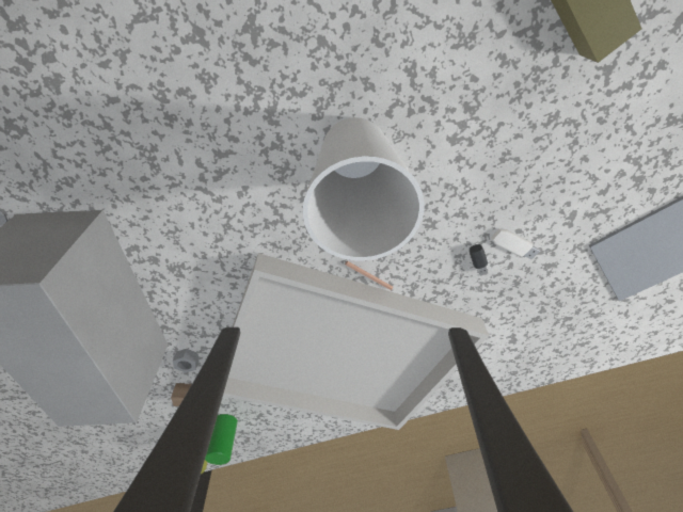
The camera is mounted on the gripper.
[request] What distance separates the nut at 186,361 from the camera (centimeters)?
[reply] 45.7
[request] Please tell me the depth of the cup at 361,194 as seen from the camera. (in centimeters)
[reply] 31.2
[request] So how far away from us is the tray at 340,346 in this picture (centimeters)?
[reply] 46.6
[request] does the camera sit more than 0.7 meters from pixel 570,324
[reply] no
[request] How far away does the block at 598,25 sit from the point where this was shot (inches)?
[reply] 9.7
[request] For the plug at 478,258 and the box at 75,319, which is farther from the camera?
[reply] plug
